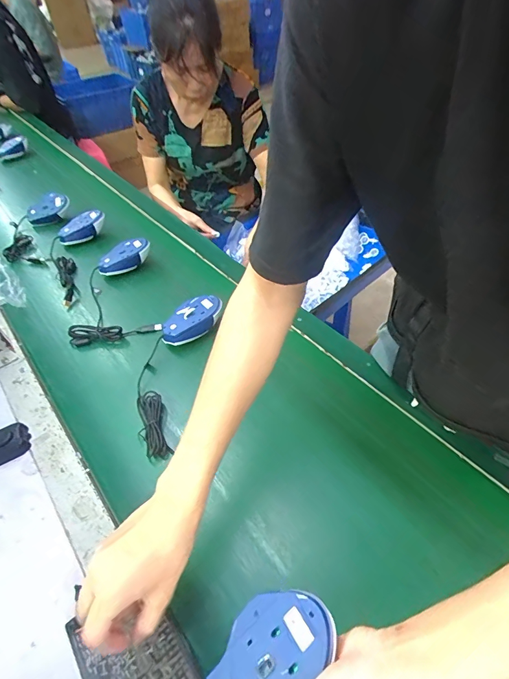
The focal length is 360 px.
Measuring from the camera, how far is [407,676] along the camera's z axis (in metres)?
0.237

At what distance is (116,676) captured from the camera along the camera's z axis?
0.349 meters

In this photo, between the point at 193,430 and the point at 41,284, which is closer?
the point at 193,430

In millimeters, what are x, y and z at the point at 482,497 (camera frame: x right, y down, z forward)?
(301, 208, 478)

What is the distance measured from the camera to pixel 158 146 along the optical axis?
106.0 cm

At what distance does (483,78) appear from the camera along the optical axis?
17.0cm

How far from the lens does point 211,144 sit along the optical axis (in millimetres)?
1073

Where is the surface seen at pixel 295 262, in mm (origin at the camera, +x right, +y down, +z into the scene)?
(37, -70, 329)

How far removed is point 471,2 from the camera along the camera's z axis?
0.519ft

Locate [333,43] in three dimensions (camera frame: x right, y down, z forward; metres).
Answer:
(0.045, -0.167, 0.205)

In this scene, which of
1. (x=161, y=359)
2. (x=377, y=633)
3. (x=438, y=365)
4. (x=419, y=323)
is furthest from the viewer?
(x=161, y=359)

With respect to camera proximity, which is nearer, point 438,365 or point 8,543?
point 438,365

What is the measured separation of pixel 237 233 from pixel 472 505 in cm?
93.6

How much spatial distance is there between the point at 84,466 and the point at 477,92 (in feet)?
1.855

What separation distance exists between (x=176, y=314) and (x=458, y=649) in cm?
55.0

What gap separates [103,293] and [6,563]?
0.485 m

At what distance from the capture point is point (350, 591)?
46.5 centimetres

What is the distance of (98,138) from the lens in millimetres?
1891

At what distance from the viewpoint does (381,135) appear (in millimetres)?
227

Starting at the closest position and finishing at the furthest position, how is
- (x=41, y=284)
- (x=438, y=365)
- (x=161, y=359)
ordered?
(x=438, y=365) < (x=161, y=359) < (x=41, y=284)

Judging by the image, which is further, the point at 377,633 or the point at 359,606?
the point at 359,606

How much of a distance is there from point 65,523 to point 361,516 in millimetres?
395

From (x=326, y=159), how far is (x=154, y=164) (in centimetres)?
98.3
